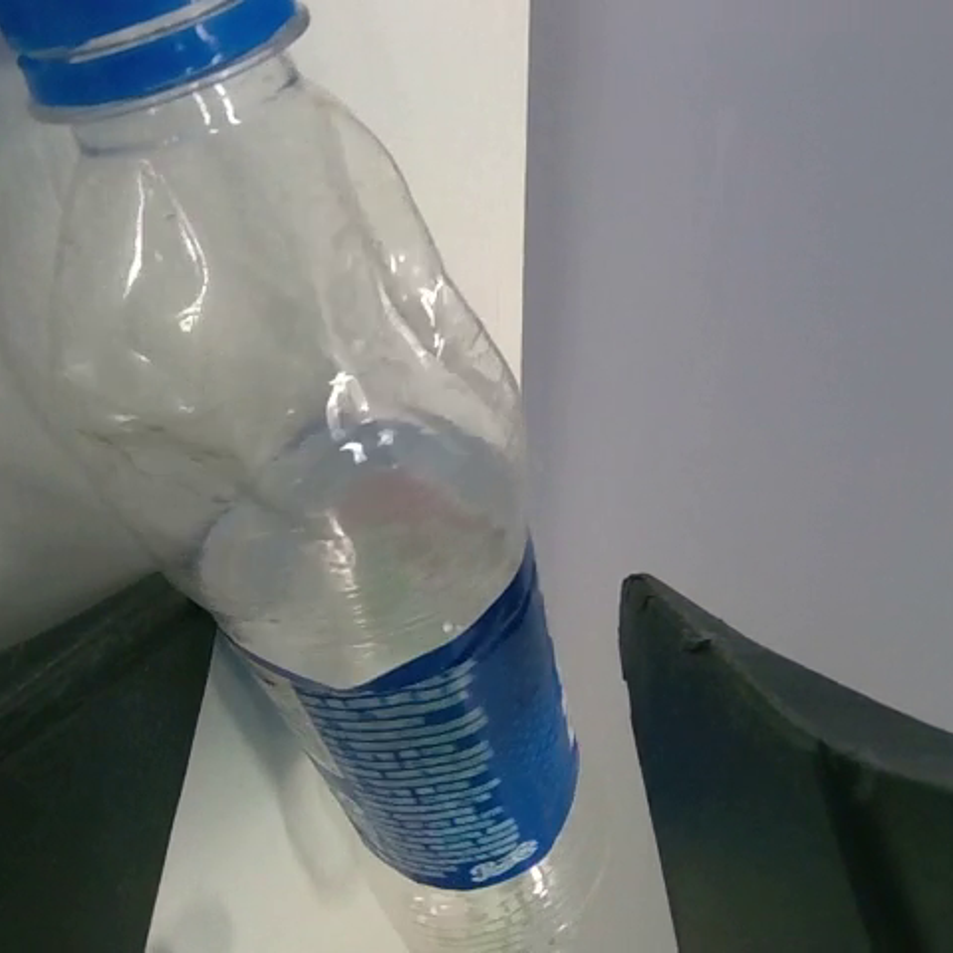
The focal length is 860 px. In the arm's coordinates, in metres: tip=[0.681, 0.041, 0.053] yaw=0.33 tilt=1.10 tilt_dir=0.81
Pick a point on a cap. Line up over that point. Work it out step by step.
Cap: pixel (110, 50)
Spot straight below the gripper: (258, 535)
Offset right in the image ~ -0.043 m
Offset up in the image ~ 0.084 m
Image right, in the arm's axes = (cos(yaw), sin(yaw)) = (cos(0.33), sin(0.33)) = (0.946, 0.324)
Image up, in the arm's axes = (-sin(yaw), cos(yaw)) = (-0.324, 0.946)
Move = offset right * image right + offset up * image up = -0.043 * (0.946, 0.324) + 0.084 * (-0.324, 0.946) = (-0.068, 0.066) m
Target = tip + move = (0.681, 0.041) + (-0.068, 0.066) = (0.613, 0.107) m
Distance to move = sqrt((-0.068)**2 + 0.066**2) = 0.095 m
Lined up already (within 0.02 m)? 0.095 >= 0.02, so no
